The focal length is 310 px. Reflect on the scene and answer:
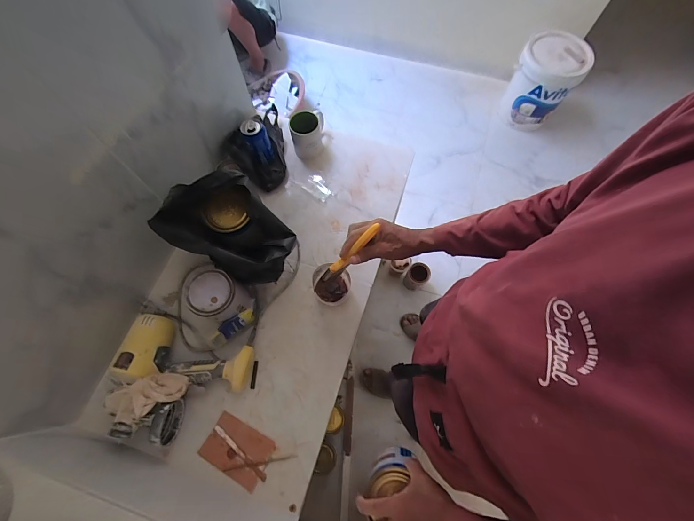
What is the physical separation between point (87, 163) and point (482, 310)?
651 mm

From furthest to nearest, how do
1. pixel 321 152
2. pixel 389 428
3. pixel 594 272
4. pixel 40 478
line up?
1. pixel 389 428
2. pixel 321 152
3. pixel 40 478
4. pixel 594 272

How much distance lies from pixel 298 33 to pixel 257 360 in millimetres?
2203

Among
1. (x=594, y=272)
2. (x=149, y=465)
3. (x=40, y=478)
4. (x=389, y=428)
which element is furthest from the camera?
(x=389, y=428)

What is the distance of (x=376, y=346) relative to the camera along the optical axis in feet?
4.551

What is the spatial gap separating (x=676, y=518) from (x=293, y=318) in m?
0.660

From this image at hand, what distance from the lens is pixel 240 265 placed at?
0.603 m

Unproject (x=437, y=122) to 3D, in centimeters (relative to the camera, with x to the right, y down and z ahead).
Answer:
(51.6, -79.1, 180.4)

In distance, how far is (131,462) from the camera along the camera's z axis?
2.018 feet

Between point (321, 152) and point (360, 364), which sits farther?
point (360, 364)

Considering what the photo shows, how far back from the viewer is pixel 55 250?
1.692 feet

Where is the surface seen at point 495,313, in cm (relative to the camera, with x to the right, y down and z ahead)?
(13.2, 4.7, 28.0)

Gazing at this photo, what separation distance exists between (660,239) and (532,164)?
190.5 cm

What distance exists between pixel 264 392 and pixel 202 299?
242 mm

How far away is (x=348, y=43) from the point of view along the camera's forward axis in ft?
6.882

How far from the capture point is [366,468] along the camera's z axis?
123.4cm

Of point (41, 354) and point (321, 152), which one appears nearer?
point (41, 354)

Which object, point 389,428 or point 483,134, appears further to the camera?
point 483,134

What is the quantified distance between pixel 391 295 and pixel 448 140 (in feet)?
3.087

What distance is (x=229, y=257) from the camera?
1.958ft

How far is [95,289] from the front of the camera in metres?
0.609

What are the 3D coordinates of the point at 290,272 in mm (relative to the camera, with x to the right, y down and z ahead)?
(-138, 29, 767)

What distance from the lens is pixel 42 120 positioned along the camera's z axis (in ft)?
1.582
